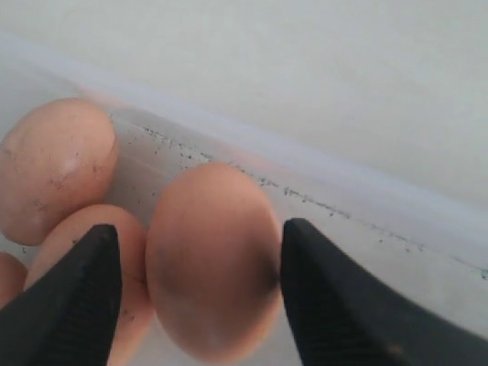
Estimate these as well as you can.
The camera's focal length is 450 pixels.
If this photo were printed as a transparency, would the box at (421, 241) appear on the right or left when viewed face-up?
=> right
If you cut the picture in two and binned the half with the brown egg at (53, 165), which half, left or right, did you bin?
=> left
